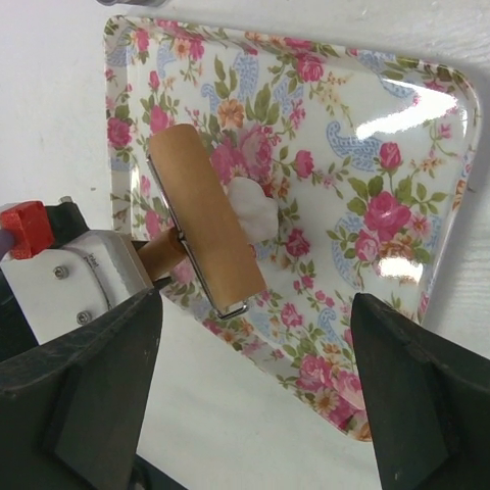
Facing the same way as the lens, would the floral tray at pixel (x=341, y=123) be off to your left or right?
Right
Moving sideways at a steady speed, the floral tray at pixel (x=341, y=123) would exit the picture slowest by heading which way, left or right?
Left
